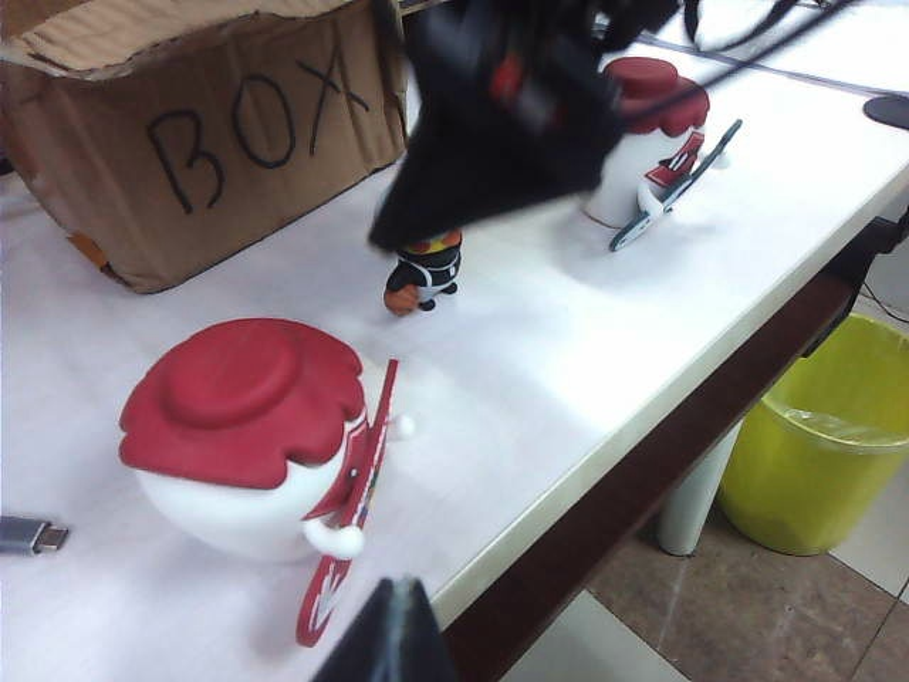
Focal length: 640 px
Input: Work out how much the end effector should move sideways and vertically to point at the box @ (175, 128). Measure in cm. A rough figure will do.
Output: 12 to the left; 2 up
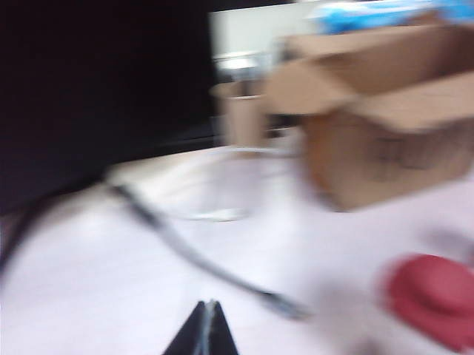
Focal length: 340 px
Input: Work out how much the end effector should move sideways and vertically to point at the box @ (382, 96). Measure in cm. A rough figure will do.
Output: 12 to the right; 1 up
